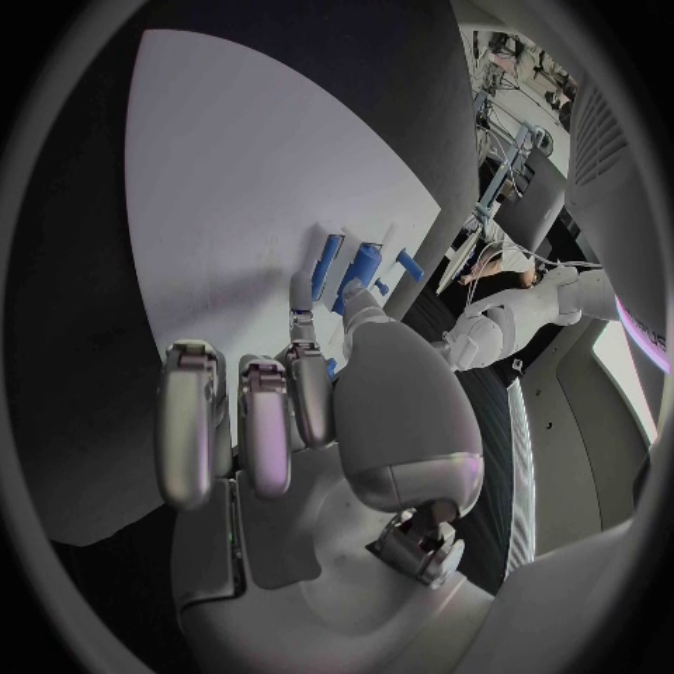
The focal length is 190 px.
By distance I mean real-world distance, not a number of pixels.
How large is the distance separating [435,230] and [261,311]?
0.390 metres

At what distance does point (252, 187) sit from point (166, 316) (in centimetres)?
7.6

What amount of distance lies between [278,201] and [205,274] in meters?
0.054

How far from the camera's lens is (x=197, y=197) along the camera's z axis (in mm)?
64

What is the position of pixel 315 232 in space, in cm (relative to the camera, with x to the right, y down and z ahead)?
(-1.3, -6.2, 13.3)

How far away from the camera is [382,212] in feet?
0.577

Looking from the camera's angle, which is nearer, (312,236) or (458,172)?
(312,236)

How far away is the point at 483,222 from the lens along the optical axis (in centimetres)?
91.7

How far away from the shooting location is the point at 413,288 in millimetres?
549

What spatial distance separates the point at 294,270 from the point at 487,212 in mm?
1385

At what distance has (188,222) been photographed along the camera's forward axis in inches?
2.67

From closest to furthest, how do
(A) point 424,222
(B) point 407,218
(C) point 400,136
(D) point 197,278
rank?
(D) point 197,278, (C) point 400,136, (B) point 407,218, (A) point 424,222

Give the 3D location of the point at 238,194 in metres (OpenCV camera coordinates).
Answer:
(-0.047, -0.057, 0.078)

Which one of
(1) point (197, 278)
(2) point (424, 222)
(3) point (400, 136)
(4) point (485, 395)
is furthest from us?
(4) point (485, 395)

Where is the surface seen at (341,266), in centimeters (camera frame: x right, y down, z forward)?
(0.9, -4.9, 16.2)

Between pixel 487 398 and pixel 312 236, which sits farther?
pixel 487 398

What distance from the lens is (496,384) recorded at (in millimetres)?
1983

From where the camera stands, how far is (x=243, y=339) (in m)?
0.150

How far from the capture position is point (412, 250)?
1.009 feet

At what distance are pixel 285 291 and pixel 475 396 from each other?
2.121 meters

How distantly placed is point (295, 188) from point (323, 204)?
0.091 ft

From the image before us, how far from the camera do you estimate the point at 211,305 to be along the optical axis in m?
0.106

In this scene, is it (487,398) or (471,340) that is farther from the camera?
(487,398)
